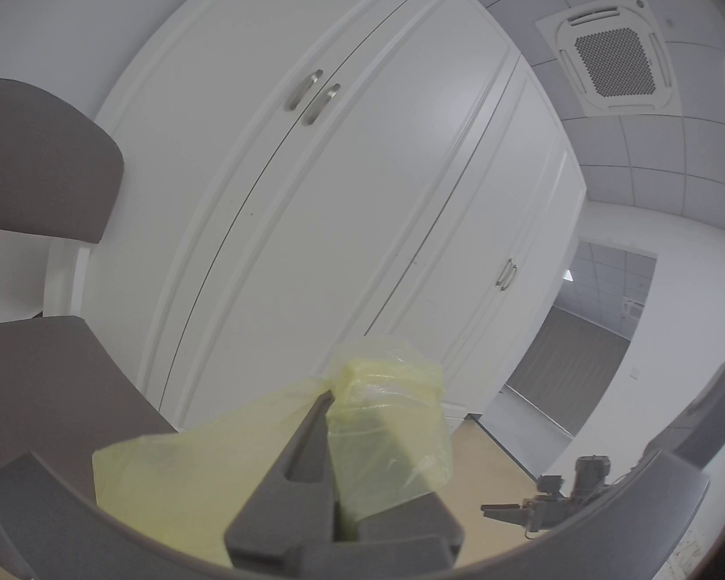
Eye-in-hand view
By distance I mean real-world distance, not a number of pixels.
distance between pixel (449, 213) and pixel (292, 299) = 44.8 cm.
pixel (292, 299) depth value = 48.6 cm.
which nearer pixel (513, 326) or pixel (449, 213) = Pixel (449, 213).
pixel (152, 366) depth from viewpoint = 40.5 cm.
